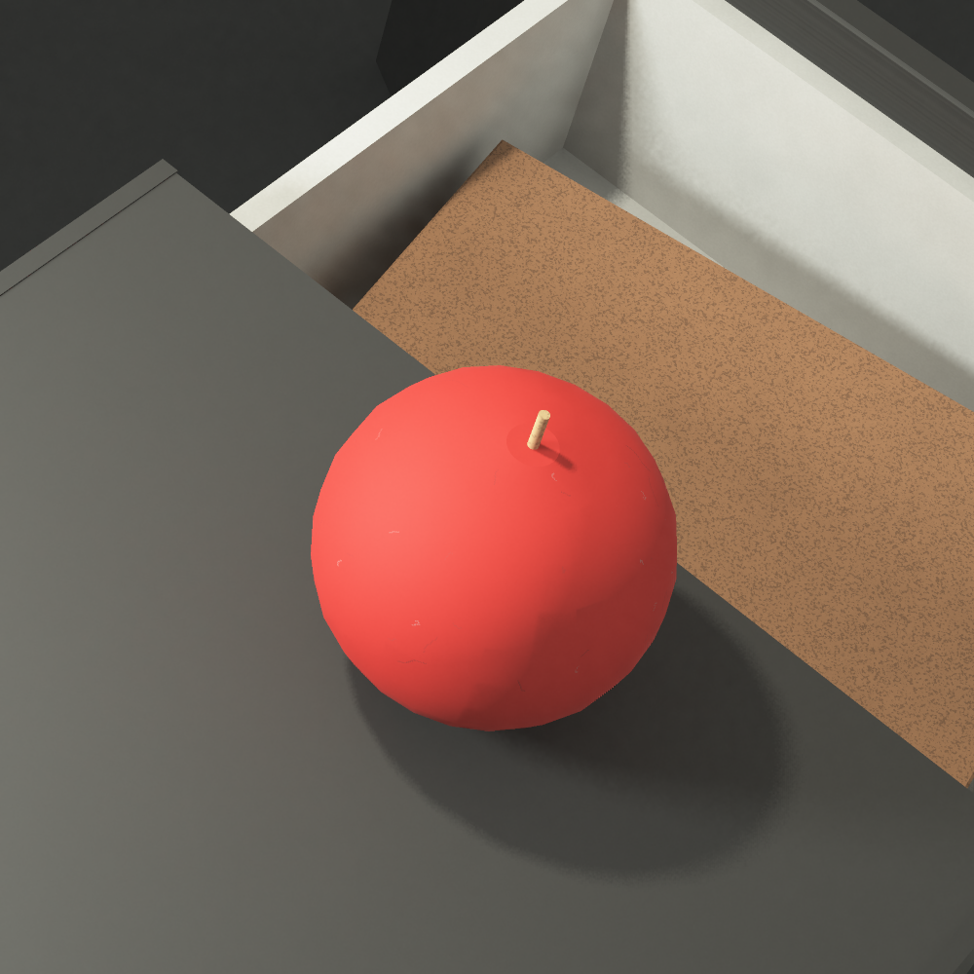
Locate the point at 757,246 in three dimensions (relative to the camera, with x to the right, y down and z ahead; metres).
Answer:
(0.082, -0.073, 0.912)

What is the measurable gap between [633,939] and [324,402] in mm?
154

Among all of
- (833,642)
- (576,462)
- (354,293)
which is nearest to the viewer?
(576,462)

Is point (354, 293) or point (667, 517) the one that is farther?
point (354, 293)

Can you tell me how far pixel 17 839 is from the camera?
2.060ft

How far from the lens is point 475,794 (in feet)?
2.16

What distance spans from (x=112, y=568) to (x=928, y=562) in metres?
0.24

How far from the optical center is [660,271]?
2.806 ft

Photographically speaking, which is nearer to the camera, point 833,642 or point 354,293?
point 833,642

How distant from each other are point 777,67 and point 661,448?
127 millimetres

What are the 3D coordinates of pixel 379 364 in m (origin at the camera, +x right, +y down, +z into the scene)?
(-0.026, -0.030, 0.728)

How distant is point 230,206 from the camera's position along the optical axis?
2312 millimetres

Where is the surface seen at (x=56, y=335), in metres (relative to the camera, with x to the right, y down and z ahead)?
(-0.102, -0.036, 0.712)

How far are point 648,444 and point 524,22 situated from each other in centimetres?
12.9

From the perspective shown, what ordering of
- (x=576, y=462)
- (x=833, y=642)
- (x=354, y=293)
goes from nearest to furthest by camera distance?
(x=576, y=462)
(x=833, y=642)
(x=354, y=293)

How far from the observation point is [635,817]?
66.5cm

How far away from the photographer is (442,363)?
0.82m

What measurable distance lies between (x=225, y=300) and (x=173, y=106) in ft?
5.45

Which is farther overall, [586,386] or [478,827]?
[586,386]

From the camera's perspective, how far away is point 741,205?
906 mm

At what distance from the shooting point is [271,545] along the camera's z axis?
27.10 inches

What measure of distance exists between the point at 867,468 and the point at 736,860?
19.1 centimetres

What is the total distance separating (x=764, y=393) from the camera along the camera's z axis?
32.90 inches
